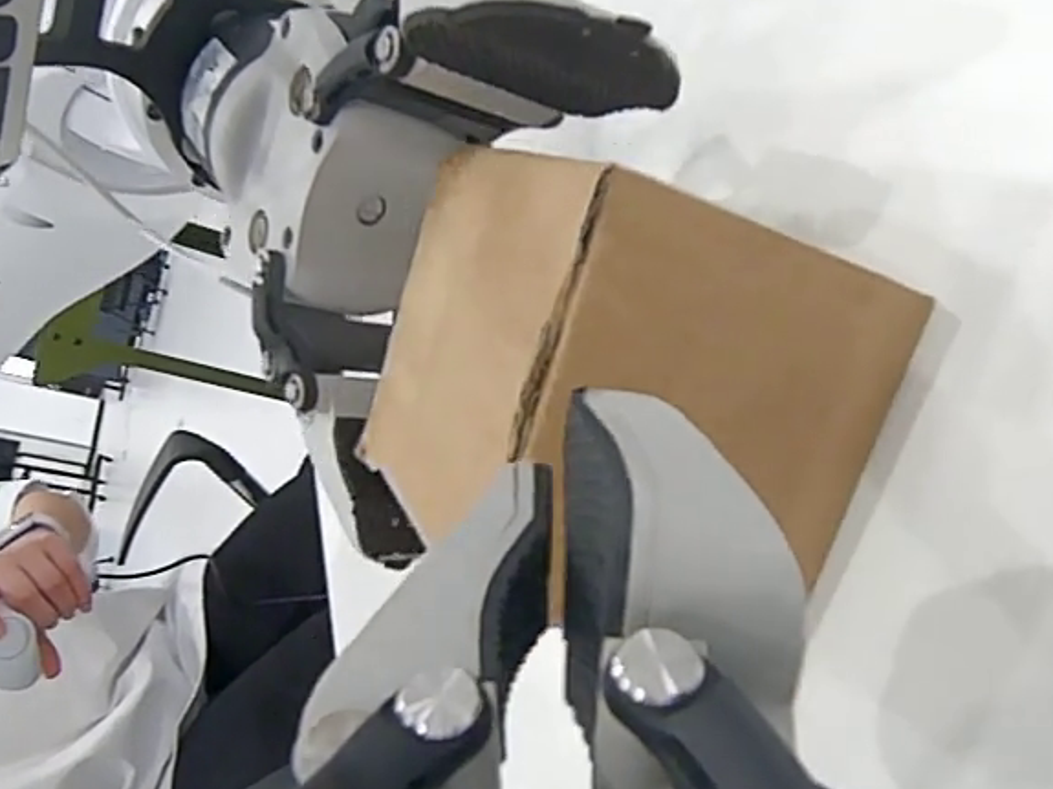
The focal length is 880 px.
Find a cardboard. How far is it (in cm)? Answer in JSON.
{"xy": [550, 273], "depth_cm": 15.3}
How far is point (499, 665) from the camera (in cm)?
9.6
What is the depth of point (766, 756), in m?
0.076
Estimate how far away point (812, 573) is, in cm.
18.9
